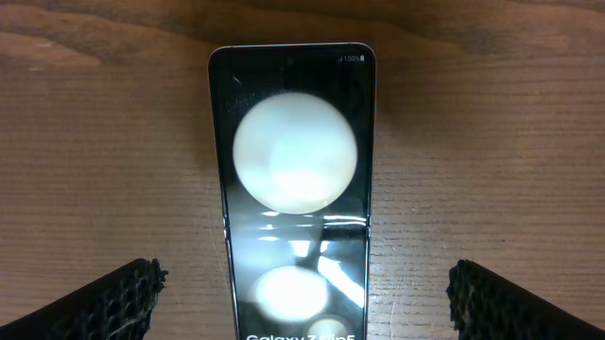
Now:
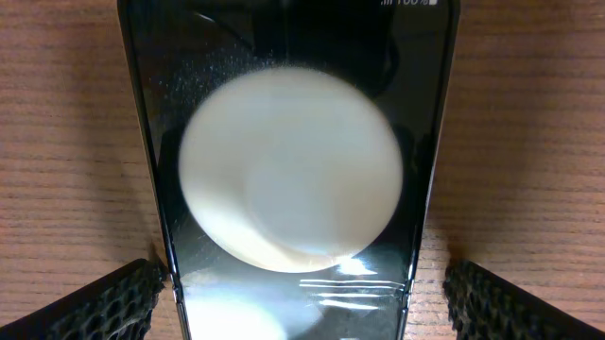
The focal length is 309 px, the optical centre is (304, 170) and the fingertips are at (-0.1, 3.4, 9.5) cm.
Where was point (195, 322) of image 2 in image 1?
[236, 253]
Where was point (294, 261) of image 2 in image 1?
[298, 206]
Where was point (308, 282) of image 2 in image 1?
[307, 220]
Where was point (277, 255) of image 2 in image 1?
[288, 202]
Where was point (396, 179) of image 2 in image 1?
[353, 153]
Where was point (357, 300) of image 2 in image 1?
[338, 232]
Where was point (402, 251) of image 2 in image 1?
[361, 199]
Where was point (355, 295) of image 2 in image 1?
[336, 228]
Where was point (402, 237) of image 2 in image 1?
[361, 190]
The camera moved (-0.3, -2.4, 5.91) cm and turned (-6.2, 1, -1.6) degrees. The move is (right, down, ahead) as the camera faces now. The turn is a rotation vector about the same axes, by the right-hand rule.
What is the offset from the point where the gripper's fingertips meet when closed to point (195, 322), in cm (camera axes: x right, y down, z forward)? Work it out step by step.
Same point in image 1: (236, 253)
Lens distortion: small
With the camera's turn undone = (236, 253) rotated by (6.2, -1, 1.6) degrees = (230, 216)
Parallax in y = 216 - 322 = -106 px
Pixels from centre = 216 - 170 = 46 px
Depth = (focal length × move down - pixels from centre × move ahead) / parallax = (309 × (-2.4) - 46 × 5.91) / (-106) = (-741.6 - 271.86) / (-106) = -1013.46 / (-106) = 9.6 cm
Right of the camera = (x - centre x) × depth / focal length = (195 - 304) × 9.6 / 309 = -3.4 cm
Down from the camera = (y - centre y) × depth / focal length = (322 - 170) × 9.6 / 309 = 4.7 cm
From the fingertips = (right, down, depth) - fingertips = (-3.4, 4.7, 9.6) - (-0.1, 3.4, 9.5) = (-3.3, 1.3, 0.1) cm
Between the fingers? maybe
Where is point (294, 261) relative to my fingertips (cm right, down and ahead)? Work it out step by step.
Same point in image 1: (298, 206)
Lens distortion: small
With the camera's turn undone = (298, 206) rotated by (6.2, -1, 1.6) degrees = (292, 172)
Parallax in y = 172 - 261 = -89 px
Pixels from centre = 172 - 170 = 2 px
Depth = (focal length × move down - pixels from centre × move ahead) / parallax = (309 × (-2.4) - 2 × 5.91) / (-89) = (-741.6 - 11.82) / (-89) = -753.42 / (-89) = 8.5 cm
Right of the camera = (x - centre x) × depth / focal length = (294 - 304) × 8.5 / 309 = -0.3 cm
Down from the camera = (y - centre y) × depth / focal length = (261 - 170) × 8.5 / 309 = 2.5 cm
From the fingertips = (right, down, depth) - fingertips = (-0.3, 2.5, 8.5) - (-0.1, 3.4, 9.5) = (-0.2, -0.9, -1.0) cm
Between the fingers? maybe
